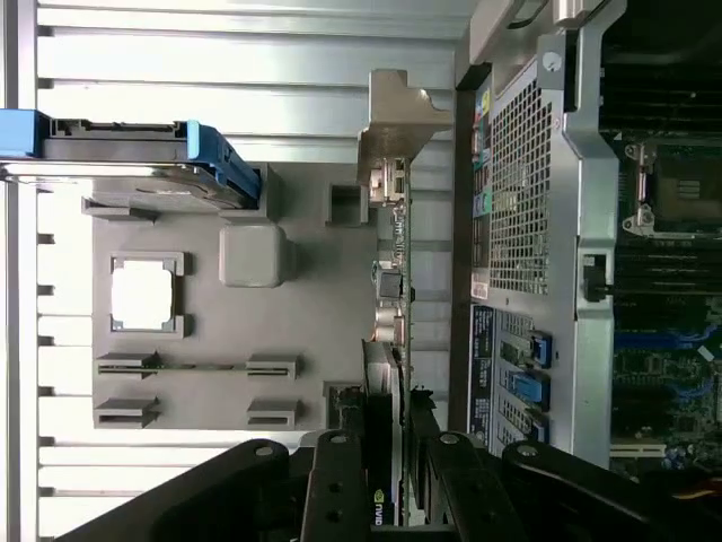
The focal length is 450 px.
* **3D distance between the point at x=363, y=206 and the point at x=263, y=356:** 5.5 inches
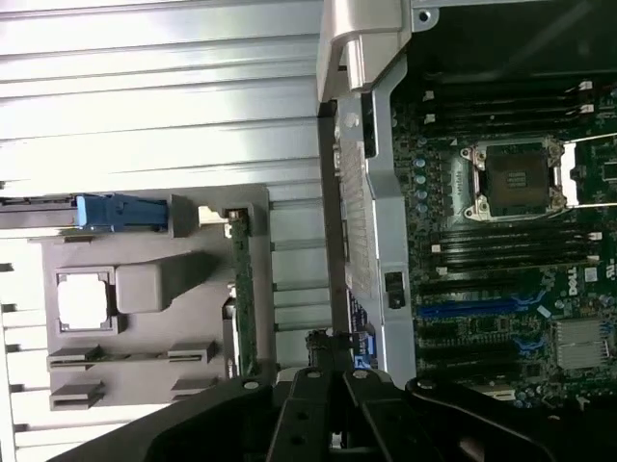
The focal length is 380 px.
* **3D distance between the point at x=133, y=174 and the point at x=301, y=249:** 7.0 inches
